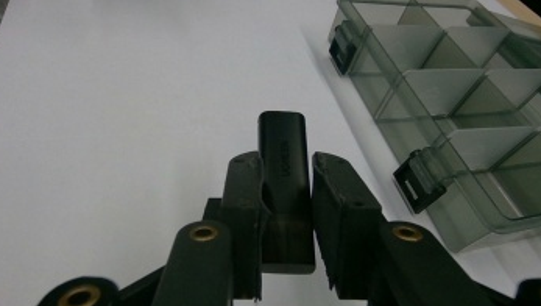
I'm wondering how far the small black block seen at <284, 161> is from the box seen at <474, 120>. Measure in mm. 190 millimetres.
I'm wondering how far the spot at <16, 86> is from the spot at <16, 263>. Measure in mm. 112 millimetres.
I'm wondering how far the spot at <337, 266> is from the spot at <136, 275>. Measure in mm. 103 millimetres.
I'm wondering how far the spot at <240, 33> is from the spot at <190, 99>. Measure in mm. 87 millimetres.
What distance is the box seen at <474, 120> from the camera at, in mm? 231 millimetres.
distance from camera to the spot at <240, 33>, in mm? 272 millimetres.
